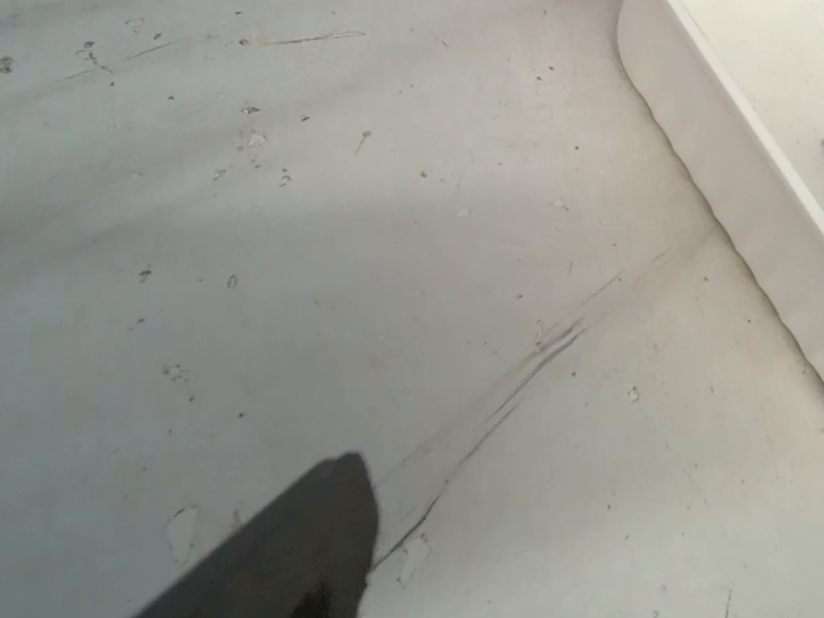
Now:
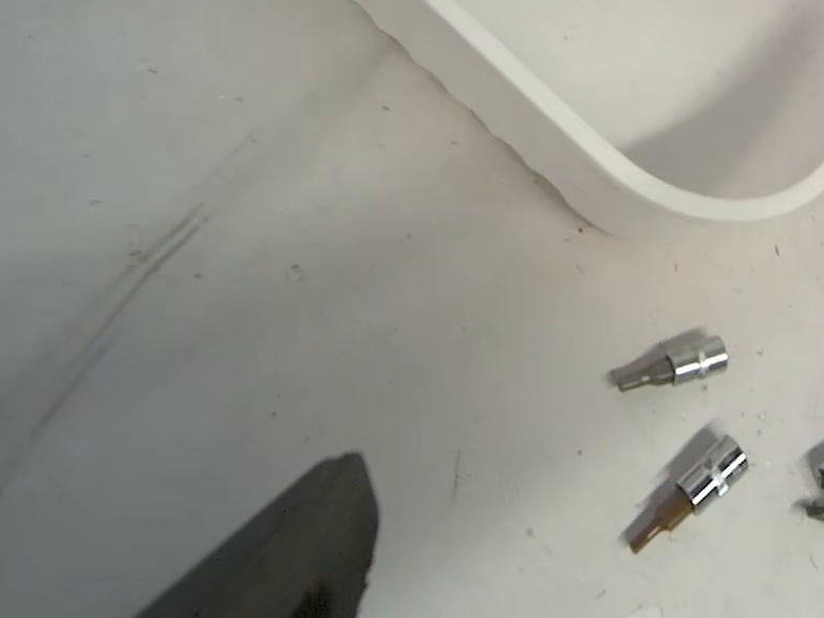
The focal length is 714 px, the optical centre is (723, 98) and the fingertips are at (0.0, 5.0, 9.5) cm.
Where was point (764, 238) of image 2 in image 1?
out of view
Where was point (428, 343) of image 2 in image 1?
[717, 485]
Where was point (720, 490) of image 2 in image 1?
out of view
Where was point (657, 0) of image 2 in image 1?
out of view
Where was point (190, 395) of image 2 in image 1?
[557, 470]
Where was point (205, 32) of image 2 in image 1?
[600, 187]
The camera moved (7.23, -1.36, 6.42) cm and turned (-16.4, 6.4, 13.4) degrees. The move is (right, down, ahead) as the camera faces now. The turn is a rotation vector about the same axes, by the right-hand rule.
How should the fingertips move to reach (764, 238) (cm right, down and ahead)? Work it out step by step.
Match in image 1: out of view, so can't triangulate
Depth by eye ≈ 25.4 cm
Right of the camera ≈ 1.4 cm
Down from the camera ≈ 4.7 cm
Offset = (right, down, depth) - fingertips = (1.4, 4.7, 25.4) - (0.0, 5.0, 9.5) = (1.4, -0.3, 15.9) cm
Would the fingertips close on that exact spot? no
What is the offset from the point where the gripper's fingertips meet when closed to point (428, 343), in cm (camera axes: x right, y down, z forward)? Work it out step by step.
Match in image 1: (717, 485)
Lens distortion: small
Without the rotation = (717, 485) rotated by (16.4, -6.4, -13.4) degrees = (700, 253)
Disparity in x = 700 - 428 = 272 px
Pixels from centre = 700 - 723 = -23 px
Depth = (focal length · move right - pixels from centre · move ahead) / disparity = (714 · 7.23 - (-23) · 6.42) / 272 = (5162.22 - (-147.66)) / 272 = 5309.88 / 272 = 19.5 cm
Right of the camera ≈ -8.1 cm
Down from the camera ≈ 6.3 cm
Offset = (right, down, depth) - fingertips = (-8.1, 6.3, 19.5) - (0.0, 5.0, 9.5) = (-8.1, 1.3, 10.0) cm
Would the fingertips close on that exact spot? no
